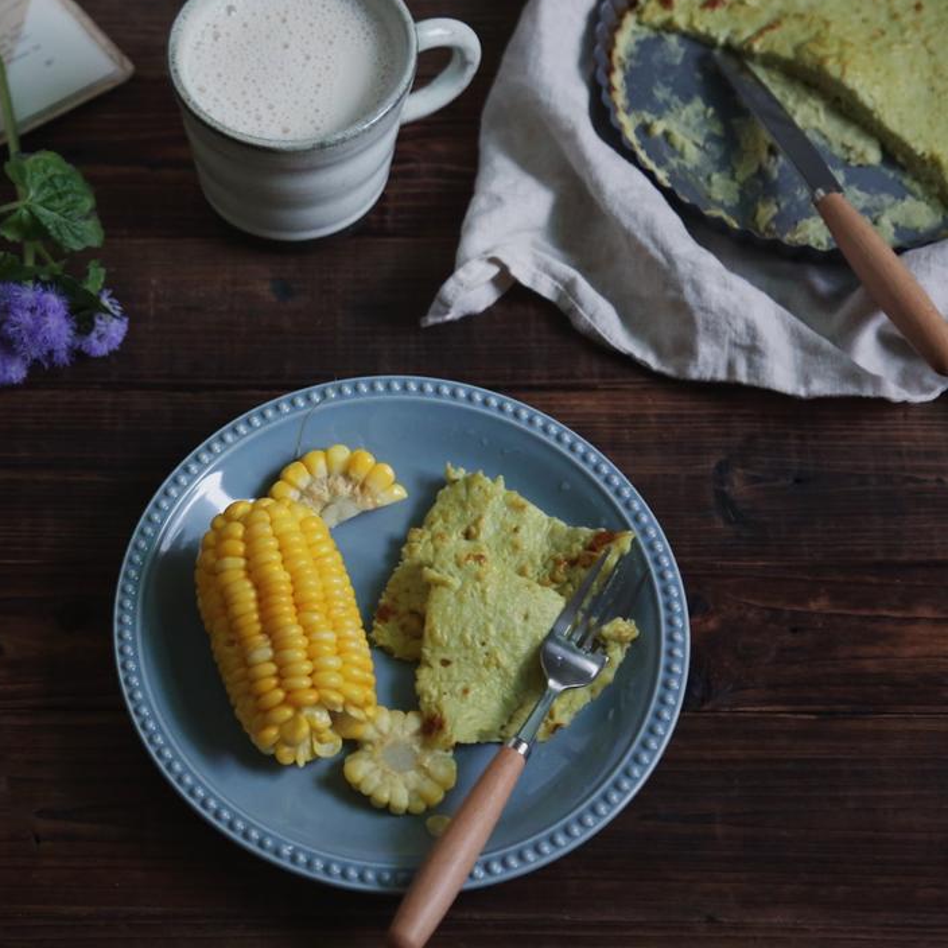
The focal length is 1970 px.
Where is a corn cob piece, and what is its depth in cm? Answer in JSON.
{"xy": [283, 629], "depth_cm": 71.4}
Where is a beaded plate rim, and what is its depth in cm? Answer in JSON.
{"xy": [392, 873], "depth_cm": 71.3}
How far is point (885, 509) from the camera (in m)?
0.791
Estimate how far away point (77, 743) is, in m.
0.764
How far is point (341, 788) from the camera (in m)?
0.733
